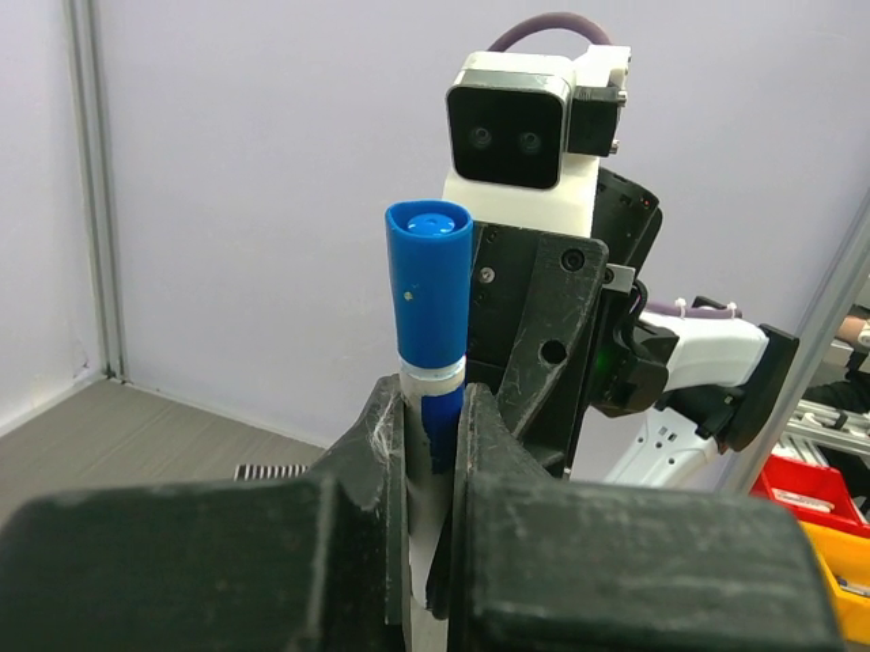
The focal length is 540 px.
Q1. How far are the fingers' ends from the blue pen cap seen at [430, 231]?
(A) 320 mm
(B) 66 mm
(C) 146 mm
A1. (B) 66 mm

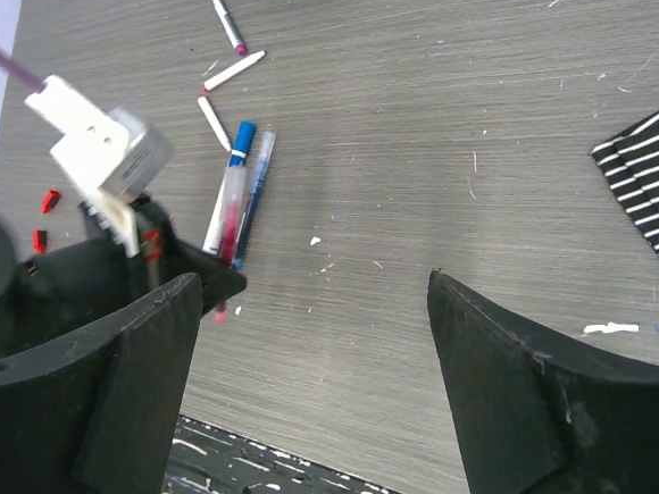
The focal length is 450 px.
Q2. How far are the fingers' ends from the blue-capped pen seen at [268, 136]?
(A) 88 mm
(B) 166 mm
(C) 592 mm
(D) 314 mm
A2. (D) 314 mm

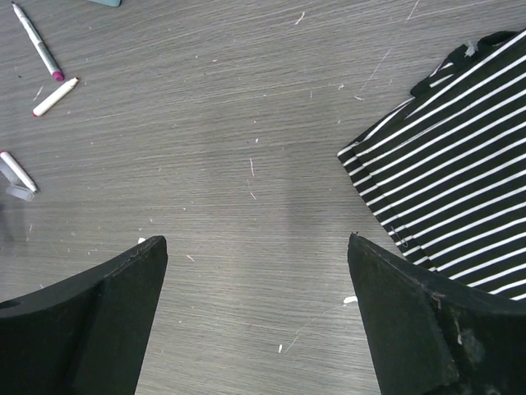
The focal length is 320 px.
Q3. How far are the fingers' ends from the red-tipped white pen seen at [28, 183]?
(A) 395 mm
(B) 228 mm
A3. (A) 395 mm

